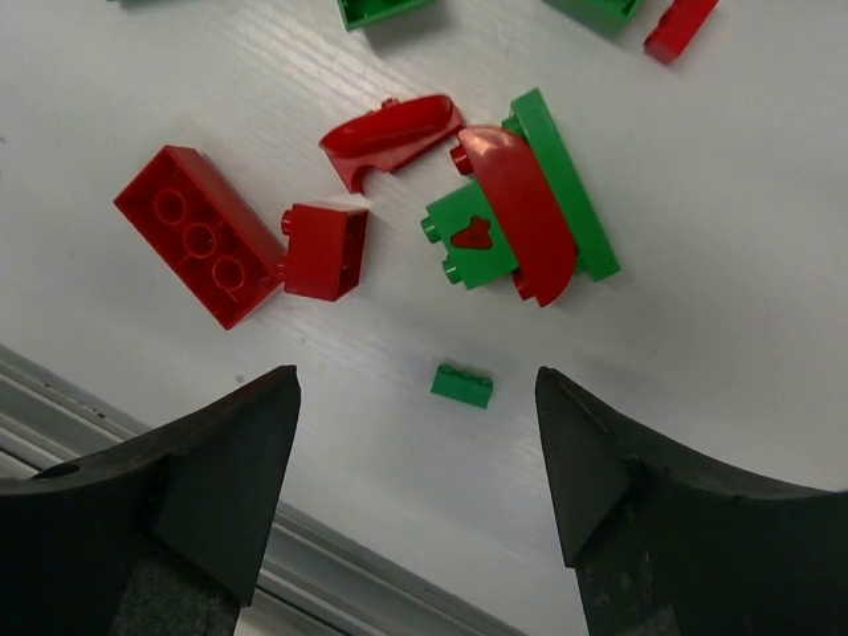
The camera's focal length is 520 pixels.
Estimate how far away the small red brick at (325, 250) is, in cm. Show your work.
Physical span ≈ 3.3 cm
Edges: (325, 203), (325, 300)
Apparent span = 300 − 203 = 97 px
Depth = focal length × physical span ÷ apparent span = 520 × 3.3 ÷ 97 = 17.7 cm
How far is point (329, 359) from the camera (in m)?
0.220
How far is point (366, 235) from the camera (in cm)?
20.5
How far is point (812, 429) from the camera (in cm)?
20.3
